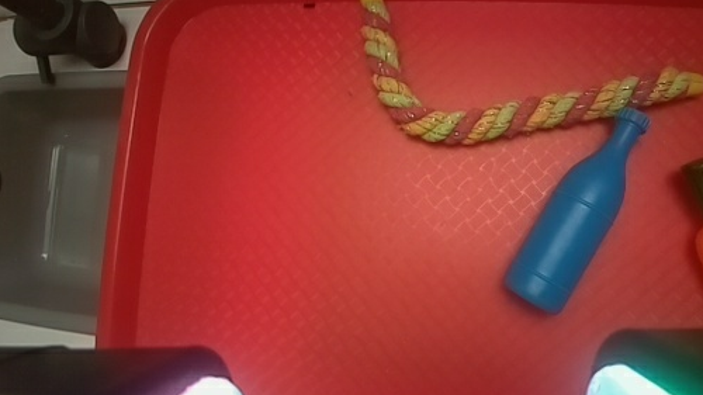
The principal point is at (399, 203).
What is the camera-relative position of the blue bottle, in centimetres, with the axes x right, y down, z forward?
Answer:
(8.4, 0.9, 22.0)
